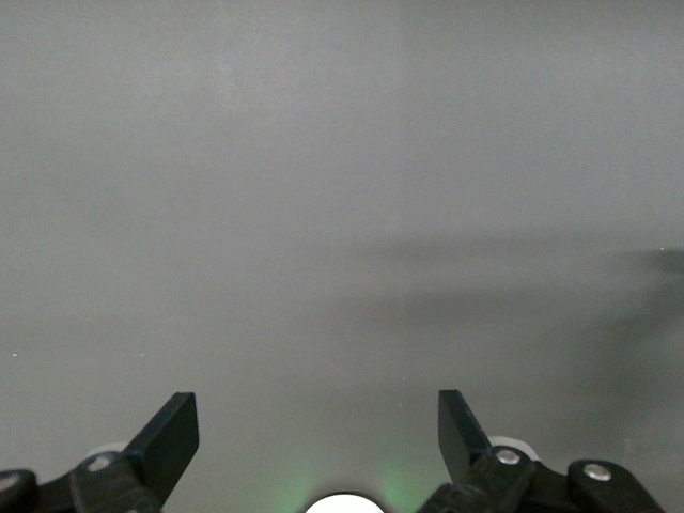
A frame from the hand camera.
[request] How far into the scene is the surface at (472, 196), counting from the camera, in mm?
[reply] ~541 mm
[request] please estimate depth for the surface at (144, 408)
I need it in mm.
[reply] ~632 mm
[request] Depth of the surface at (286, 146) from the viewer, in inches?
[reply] ~20.6 in
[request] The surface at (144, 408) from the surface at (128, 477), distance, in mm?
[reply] ~616 mm
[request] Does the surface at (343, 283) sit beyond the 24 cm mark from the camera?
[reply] yep
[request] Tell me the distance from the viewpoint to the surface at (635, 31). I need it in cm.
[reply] ~48.6 cm
